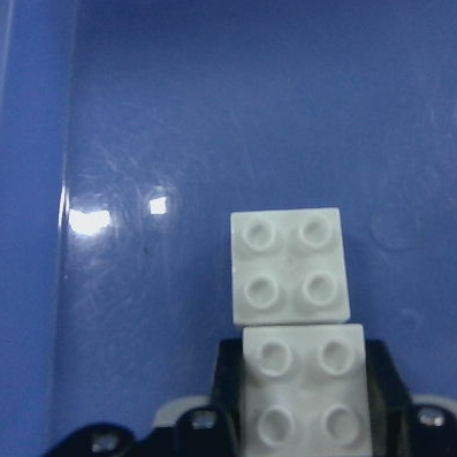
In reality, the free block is 32 mm wide.
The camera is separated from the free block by 152 mm.
